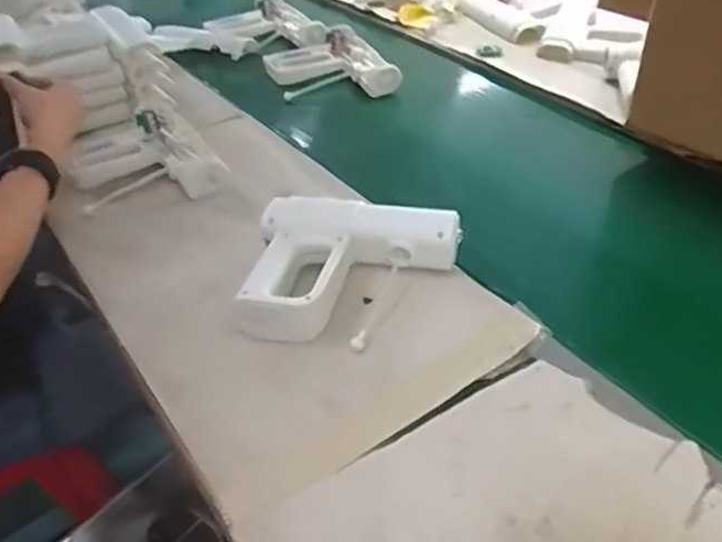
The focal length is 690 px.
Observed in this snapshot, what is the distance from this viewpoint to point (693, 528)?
19.81 inches

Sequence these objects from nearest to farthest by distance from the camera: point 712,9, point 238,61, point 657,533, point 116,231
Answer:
point 657,533 → point 712,9 → point 116,231 → point 238,61

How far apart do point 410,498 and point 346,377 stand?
13.5 centimetres

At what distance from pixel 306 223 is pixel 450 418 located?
10.76 inches

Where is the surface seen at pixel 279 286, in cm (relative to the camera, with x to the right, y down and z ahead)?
(-8.3, 1.6, 70.4)

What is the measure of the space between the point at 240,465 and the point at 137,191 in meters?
0.47

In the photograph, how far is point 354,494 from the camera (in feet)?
1.83

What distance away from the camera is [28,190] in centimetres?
72.5

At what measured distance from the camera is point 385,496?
556 millimetres

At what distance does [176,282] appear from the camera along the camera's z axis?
81.2 cm

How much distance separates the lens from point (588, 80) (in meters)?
1.12

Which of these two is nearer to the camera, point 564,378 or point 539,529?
point 539,529

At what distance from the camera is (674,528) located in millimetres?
505

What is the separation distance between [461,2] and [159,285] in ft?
3.03

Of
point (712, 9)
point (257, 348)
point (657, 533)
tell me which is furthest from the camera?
point (712, 9)

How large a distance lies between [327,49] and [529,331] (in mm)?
807

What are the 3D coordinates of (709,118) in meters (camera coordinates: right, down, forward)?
(0.411, -0.180, 0.827)

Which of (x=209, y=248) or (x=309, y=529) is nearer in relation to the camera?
(x=309, y=529)

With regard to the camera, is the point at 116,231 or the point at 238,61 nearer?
the point at 116,231

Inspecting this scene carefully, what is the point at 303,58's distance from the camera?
124.8 centimetres

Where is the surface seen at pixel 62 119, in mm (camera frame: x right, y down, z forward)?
(-378, -192, 872)

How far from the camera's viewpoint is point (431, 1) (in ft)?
4.68

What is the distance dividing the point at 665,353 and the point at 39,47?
1168mm
